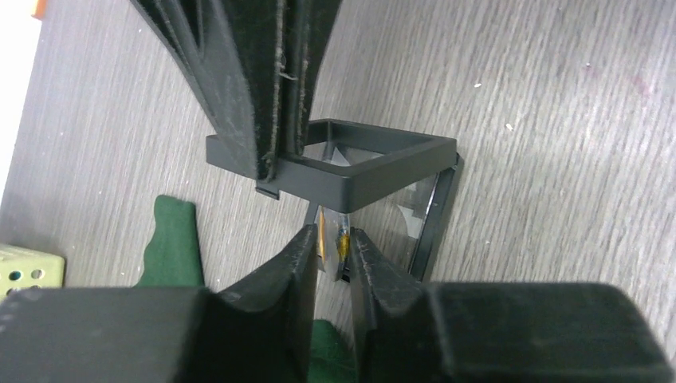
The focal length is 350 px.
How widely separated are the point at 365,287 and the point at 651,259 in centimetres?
10.4

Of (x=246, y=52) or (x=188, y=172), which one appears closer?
(x=246, y=52)

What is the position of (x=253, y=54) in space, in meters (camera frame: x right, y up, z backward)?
(-0.019, 0.031, -0.077)

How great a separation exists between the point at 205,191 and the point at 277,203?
67 mm

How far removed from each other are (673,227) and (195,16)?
0.158m

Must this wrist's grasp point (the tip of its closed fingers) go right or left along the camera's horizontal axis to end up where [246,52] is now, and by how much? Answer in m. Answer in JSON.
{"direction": "left", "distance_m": 0.017}

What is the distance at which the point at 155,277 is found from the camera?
0.248 metres

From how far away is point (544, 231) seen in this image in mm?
131

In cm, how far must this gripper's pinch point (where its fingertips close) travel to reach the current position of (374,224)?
2.9

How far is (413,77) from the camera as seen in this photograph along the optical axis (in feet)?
0.546

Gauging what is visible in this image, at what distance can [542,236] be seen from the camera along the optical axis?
0.131 meters

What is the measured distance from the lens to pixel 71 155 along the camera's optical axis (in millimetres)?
363

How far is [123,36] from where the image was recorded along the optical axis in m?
0.329

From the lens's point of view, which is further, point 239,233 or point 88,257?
point 88,257

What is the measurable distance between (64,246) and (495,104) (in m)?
0.412

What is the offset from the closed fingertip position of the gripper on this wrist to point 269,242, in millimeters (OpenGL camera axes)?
(-37, -12, -55)

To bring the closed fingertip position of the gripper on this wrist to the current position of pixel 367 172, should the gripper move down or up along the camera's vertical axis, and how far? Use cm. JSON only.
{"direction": "up", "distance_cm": 2.4}

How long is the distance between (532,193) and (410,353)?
119 millimetres

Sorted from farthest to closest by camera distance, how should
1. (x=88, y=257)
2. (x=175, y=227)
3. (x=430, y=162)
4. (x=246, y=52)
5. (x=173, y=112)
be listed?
(x=88, y=257), (x=173, y=112), (x=175, y=227), (x=430, y=162), (x=246, y=52)

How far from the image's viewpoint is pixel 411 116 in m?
0.165

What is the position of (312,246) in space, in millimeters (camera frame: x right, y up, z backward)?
(-9, -18, -117)

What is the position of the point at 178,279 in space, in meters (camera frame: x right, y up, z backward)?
(-0.108, -0.059, -0.233)

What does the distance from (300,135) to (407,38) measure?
0.100 meters

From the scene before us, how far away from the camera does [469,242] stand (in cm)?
14.5

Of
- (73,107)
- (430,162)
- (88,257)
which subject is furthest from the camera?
(73,107)

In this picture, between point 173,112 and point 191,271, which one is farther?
point 173,112

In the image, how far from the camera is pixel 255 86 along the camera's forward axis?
83 mm
